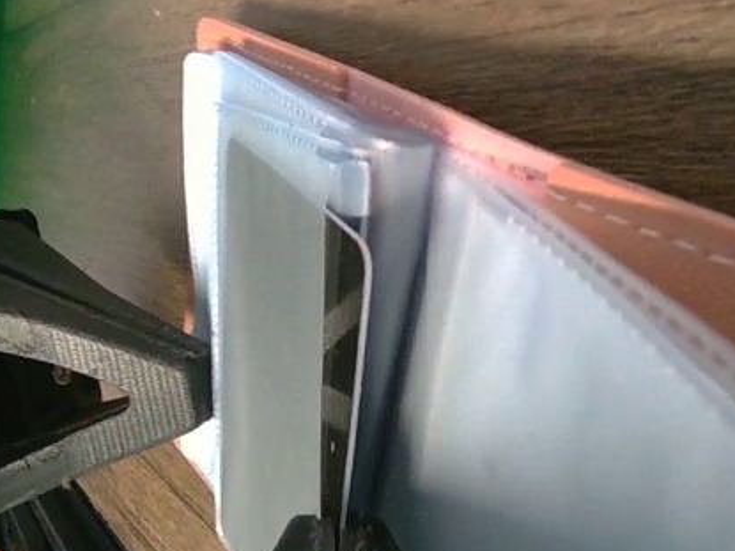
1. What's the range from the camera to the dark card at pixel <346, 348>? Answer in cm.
9.1 centimeters.
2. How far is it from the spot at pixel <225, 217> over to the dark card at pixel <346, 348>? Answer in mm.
46 millimeters.
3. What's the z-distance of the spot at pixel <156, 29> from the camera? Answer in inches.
7.0 inches.
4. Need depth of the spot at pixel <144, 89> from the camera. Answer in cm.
18.7 centimeters.
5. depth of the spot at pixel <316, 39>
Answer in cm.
12.3 centimeters.
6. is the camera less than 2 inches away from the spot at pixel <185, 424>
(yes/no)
No.
